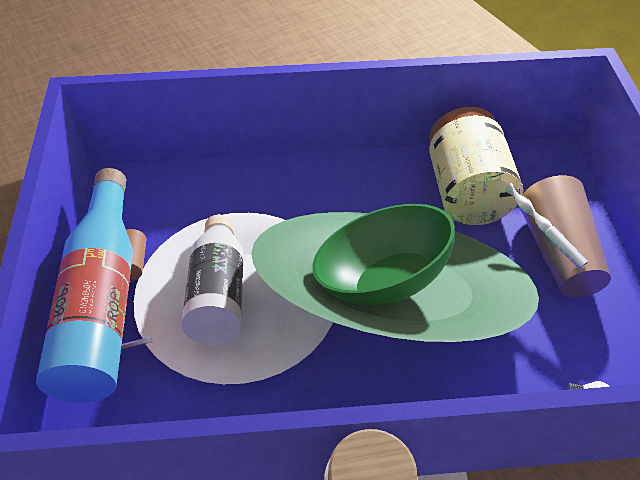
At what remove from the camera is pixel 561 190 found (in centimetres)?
66.7

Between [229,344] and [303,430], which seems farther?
[229,344]

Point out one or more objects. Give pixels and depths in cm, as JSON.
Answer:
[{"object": "jar", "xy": [473, 166], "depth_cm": 66.8}, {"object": "cup", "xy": [575, 227], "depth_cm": 64.3}]

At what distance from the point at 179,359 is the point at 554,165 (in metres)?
0.477

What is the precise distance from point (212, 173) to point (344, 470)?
431 mm

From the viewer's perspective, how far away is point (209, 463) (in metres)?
0.499

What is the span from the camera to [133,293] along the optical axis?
0.670m

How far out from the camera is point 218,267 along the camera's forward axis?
60.6 centimetres

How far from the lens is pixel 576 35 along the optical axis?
2000mm

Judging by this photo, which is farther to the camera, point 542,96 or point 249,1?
point 249,1

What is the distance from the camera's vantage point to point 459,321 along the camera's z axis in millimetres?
551

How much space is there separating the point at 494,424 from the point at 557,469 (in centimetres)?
12.3

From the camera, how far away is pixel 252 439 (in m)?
0.470

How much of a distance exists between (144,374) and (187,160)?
275 millimetres

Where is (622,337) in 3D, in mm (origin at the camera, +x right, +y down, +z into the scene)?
(288, 93, 638)

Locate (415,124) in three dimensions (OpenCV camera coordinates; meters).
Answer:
(0.110, -0.133, 0.773)

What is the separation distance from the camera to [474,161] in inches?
26.44

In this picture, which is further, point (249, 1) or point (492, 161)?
point (249, 1)
